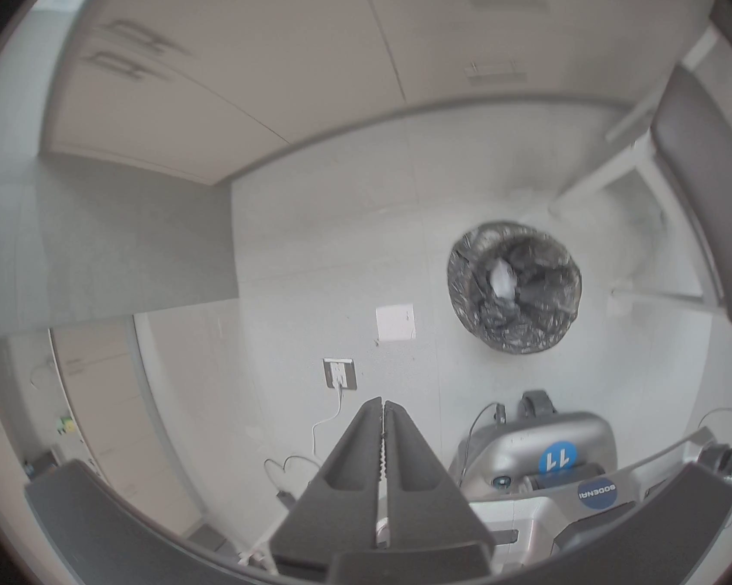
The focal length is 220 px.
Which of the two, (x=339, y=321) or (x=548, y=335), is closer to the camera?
(x=548, y=335)

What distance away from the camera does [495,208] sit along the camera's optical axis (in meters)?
0.553

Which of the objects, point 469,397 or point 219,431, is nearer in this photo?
point 469,397

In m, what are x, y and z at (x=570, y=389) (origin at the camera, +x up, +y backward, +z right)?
(-0.316, -0.511, 0.648)

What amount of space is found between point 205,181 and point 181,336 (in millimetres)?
801

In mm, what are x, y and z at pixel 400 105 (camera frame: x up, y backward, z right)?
(505, -487, 88)

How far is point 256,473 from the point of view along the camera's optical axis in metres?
1.026

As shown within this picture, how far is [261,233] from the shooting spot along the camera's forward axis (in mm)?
824

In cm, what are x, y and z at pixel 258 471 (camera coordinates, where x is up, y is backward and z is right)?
(-103.5, -101.4, -63.5)

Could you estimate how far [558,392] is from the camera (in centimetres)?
52.6

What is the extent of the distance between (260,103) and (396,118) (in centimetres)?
42.5

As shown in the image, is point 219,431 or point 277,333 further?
point 219,431

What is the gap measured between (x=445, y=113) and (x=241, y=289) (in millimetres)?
1010

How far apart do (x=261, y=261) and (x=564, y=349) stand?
43.52 inches

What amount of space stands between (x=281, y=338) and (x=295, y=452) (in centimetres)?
57.3

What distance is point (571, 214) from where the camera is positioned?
18.75 inches

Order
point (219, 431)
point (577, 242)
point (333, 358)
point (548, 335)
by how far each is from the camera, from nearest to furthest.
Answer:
1. point (548, 335)
2. point (577, 242)
3. point (333, 358)
4. point (219, 431)

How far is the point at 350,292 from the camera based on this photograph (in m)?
0.724

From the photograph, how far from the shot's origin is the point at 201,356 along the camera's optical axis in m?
1.035

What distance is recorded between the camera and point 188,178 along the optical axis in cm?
64.6

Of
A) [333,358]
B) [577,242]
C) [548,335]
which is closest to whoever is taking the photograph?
[548,335]

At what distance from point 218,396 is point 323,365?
76.4cm

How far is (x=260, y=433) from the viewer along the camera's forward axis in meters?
0.953
